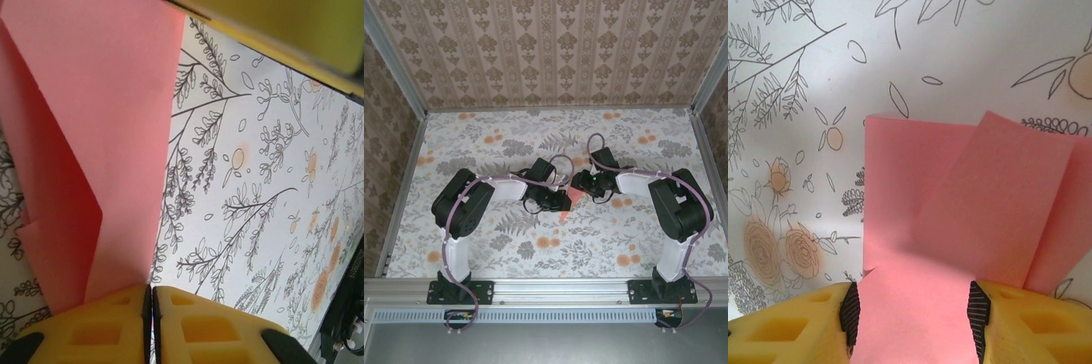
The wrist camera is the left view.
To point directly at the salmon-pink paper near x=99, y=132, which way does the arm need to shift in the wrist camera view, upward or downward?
up
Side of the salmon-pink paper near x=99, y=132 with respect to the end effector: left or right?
left
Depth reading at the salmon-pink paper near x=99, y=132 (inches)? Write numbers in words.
three inches
